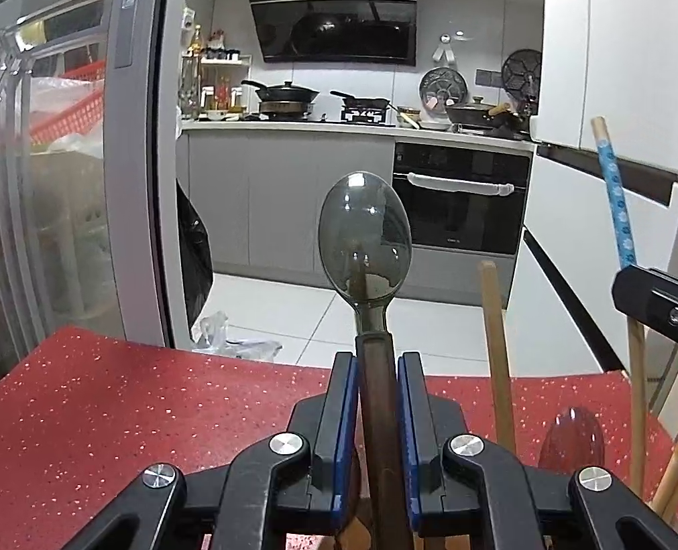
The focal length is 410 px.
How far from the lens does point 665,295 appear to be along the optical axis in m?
0.105

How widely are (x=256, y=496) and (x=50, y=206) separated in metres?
0.690

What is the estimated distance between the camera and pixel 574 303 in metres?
0.733

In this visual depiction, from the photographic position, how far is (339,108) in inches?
78.14

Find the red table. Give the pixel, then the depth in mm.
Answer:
(73, 424), 335 mm

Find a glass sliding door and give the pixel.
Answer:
(39,136)

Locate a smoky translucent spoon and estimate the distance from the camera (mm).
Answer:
(366, 230), 138 mm

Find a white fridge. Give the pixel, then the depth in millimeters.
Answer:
[643, 35], 423 millimeters

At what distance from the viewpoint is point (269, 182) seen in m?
1.920

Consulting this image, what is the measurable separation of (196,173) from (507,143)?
4.916 ft

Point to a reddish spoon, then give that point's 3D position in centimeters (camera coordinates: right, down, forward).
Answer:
(571, 441), at (9.5, 7.1, 14.3)

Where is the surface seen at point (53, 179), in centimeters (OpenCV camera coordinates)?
(-46.9, -14.6, 54.4)

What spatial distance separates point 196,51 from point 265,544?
98.30 inches

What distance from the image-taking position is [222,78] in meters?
2.170

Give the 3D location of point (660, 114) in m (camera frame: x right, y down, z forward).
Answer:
(0.435, -0.219, 0.408)

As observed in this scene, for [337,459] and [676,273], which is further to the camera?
[676,273]

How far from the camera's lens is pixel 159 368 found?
446 millimetres

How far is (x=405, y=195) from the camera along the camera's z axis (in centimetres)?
178.3

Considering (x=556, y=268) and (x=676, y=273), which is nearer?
(x=676, y=273)

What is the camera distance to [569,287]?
0.776m

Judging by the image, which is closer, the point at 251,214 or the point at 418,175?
the point at 418,175

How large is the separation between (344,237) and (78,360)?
0.463 m
